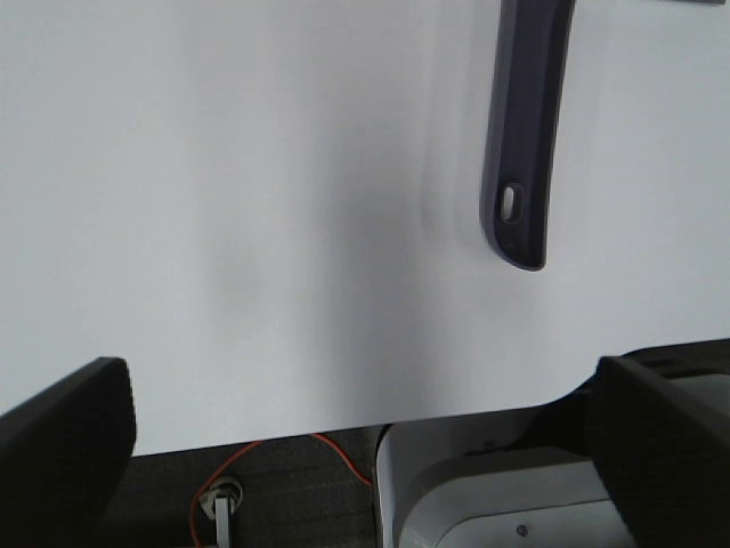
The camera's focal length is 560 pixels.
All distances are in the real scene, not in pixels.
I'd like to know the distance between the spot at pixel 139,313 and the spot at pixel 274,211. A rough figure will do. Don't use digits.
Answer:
nine centimetres
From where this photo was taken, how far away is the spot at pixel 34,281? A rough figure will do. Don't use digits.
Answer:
twenty-nine centimetres
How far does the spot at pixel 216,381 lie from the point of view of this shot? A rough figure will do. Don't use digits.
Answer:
thirty centimetres
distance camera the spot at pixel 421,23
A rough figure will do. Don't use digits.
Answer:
thirty centimetres
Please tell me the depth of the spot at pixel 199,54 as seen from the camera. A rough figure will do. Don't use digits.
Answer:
twenty-nine centimetres
